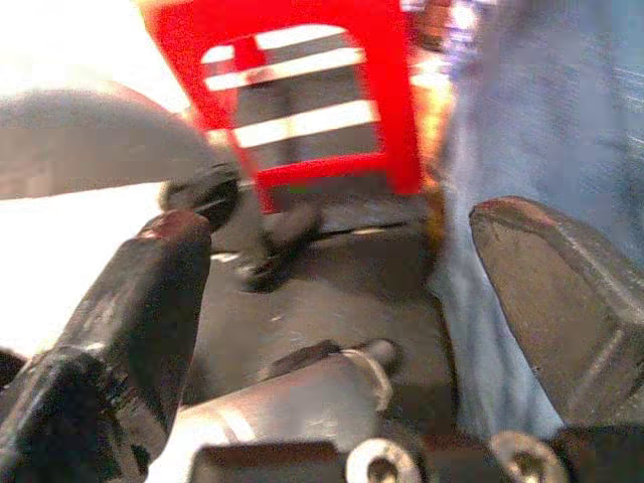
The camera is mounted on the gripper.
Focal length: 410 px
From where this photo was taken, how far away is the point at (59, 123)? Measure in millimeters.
266 millimeters
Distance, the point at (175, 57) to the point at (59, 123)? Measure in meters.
0.185 meters
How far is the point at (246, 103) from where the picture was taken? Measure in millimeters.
875 millimeters
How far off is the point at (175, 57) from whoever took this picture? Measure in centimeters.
41.4 centimeters
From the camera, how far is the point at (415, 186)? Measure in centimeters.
66.5 centimeters
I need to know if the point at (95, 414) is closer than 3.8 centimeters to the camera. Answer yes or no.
no
